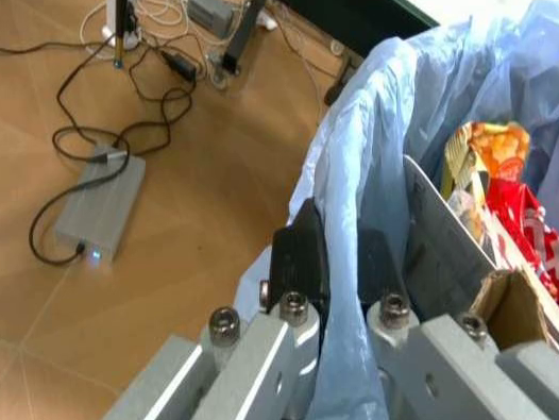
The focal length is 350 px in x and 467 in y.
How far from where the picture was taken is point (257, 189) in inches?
46.25

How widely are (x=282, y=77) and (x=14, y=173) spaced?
3.437ft

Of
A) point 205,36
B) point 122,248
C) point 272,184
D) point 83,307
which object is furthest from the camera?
point 205,36

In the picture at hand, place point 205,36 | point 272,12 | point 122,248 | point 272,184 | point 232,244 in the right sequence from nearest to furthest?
point 122,248
point 232,244
point 272,184
point 205,36
point 272,12

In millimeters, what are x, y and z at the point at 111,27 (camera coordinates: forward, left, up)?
(1230, 586, 478)

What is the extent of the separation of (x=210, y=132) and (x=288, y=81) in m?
0.52

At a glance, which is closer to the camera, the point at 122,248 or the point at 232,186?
the point at 122,248

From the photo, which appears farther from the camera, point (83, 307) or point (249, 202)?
point (249, 202)

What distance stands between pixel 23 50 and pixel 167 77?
42.0 centimetres

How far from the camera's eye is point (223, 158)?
1187 millimetres

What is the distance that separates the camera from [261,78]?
1.52m

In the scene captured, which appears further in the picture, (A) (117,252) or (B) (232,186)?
(B) (232,186)

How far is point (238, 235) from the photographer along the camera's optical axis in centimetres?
104.8

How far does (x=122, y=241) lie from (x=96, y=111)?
37.5cm

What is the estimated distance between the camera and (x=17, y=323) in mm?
727

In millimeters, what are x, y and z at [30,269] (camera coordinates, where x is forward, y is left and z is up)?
(789, 556, -100)

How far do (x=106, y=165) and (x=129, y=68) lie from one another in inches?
15.91

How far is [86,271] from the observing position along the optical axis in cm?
83.1

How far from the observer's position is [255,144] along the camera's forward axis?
4.222ft

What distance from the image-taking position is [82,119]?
3.434 feet

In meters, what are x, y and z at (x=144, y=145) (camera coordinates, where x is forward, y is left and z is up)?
(1.086, 0.418, 0.151)

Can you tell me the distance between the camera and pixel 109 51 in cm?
123.7

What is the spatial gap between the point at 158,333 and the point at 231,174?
0.47 meters
